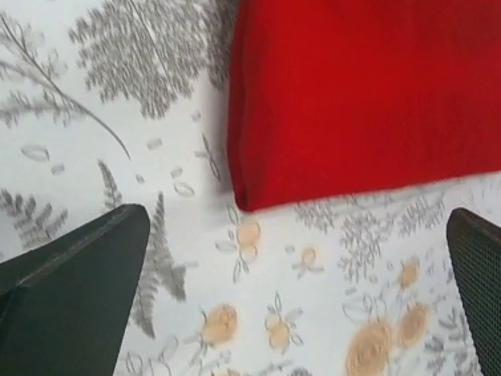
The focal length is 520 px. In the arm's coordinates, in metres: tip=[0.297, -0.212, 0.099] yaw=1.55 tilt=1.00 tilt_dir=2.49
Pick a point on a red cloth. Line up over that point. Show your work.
Red cloth: at (378, 47)
Going straight down, the gripper lands at: (158, 180)
Offset right in the image ≈ 0.108 m
Offset up in the image ≈ 0.056 m
Image right, in the arm's axes = (cos(yaw), sin(yaw)) = (cos(1.55), sin(1.55)) = (0.021, 1.000)
Image up, in the arm's axes = (-sin(yaw), cos(yaw)) = (-1.000, 0.021)
Move = offset right × image right + offset up × image up = 0.108 × (0.021, 1.000) + 0.056 × (-1.000, 0.021) = (-0.054, 0.109) m
Target = tip + move = (0.297, -0.212) + (-0.054, 0.109) = (0.243, -0.103) m
Length of the move = √((-0.054)² + 0.109²) = 0.122 m
Lined up before moving (within 0.02 m)? 0.122 ≥ 0.02, so no
